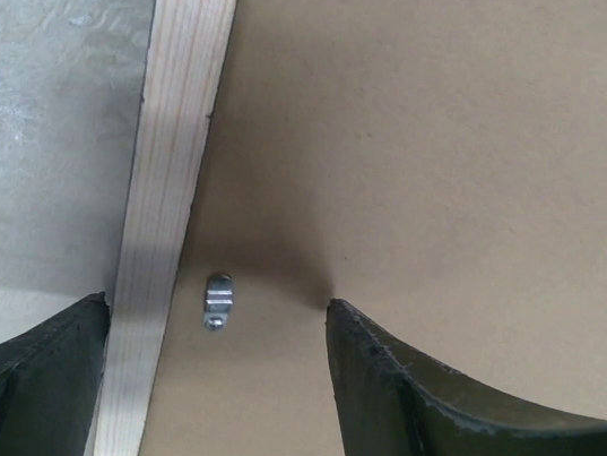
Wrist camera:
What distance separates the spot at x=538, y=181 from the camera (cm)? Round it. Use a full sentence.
Looking through the camera, the spot at x=538, y=181 is about 16 cm away.
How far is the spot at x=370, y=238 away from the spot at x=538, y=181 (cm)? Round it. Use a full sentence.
The spot at x=370, y=238 and the spot at x=538, y=181 sit about 6 cm from each other.
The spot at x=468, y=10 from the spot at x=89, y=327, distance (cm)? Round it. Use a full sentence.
The spot at x=89, y=327 lies at a distance from the spot at x=468, y=10 of about 12 cm.
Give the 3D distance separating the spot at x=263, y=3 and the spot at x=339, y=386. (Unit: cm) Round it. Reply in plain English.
Straight-line distance, the spot at x=263, y=3 to the spot at x=339, y=386: 10 cm.
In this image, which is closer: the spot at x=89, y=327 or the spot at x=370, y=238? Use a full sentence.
When the spot at x=89, y=327 and the spot at x=370, y=238 are compared by distance to the camera, the closer is the spot at x=89, y=327.
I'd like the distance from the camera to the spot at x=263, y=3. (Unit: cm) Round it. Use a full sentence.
The estimated depth of the spot at x=263, y=3 from the camera is 11 cm.
